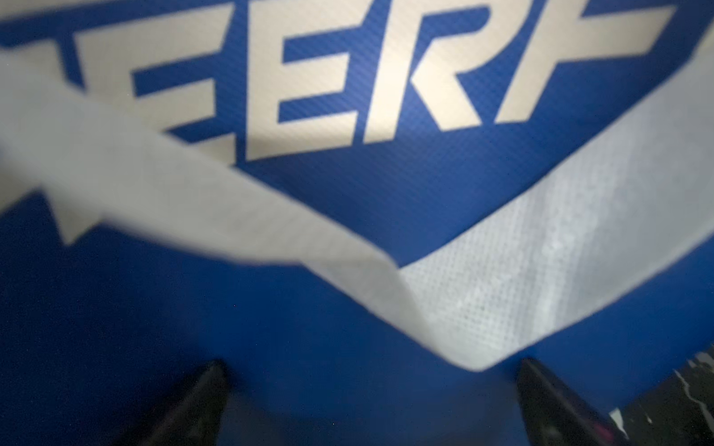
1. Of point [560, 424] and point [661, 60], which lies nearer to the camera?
point [661, 60]
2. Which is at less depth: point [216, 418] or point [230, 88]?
point [230, 88]
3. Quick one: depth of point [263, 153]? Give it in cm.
6 cm
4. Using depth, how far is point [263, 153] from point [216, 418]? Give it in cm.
7 cm
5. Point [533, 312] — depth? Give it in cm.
8 cm
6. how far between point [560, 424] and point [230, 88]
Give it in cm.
11 cm
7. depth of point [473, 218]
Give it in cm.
8 cm
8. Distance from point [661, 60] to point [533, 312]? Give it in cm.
6 cm
